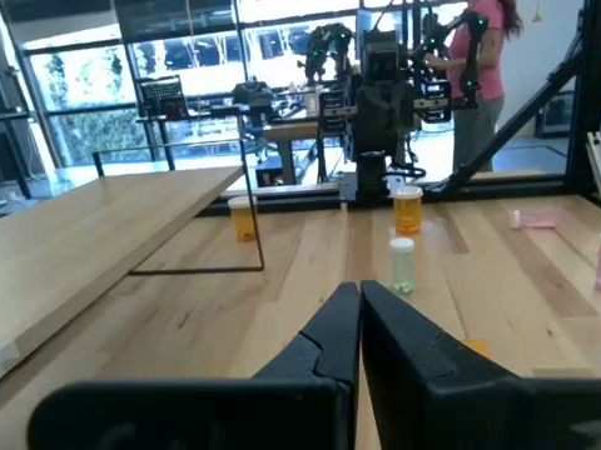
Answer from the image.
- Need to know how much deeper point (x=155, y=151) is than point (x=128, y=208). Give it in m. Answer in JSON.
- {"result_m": 3.78}
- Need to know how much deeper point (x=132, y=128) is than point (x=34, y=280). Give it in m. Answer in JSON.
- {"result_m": 3.88}
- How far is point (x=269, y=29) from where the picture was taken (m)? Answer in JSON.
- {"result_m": 3.68}
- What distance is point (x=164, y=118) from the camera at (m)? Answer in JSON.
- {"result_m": 4.03}
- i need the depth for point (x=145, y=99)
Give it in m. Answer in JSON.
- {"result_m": 4.00}
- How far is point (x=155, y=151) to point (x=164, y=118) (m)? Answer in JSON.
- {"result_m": 0.36}
